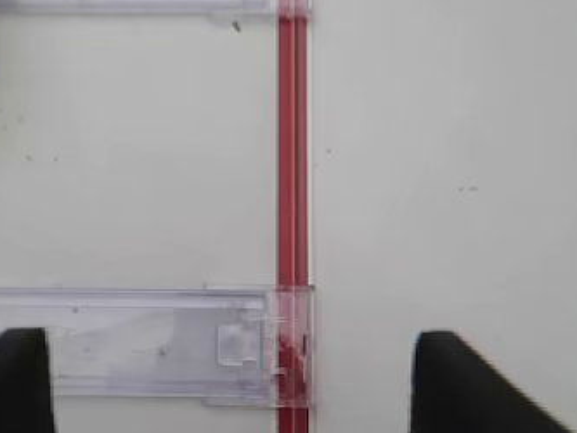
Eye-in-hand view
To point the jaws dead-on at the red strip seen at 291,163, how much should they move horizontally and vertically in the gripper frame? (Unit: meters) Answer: 0.021 meters to the right / 0.031 meters down
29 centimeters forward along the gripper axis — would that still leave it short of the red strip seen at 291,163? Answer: no
